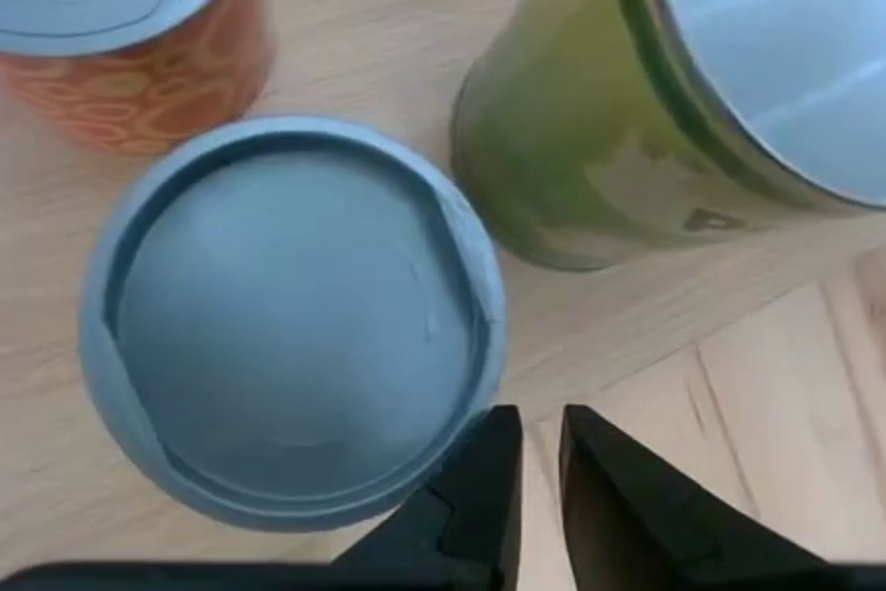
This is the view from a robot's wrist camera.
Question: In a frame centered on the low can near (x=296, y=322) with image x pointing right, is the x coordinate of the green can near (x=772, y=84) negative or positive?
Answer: Positive

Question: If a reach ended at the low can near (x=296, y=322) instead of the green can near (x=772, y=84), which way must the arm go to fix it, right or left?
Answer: Right

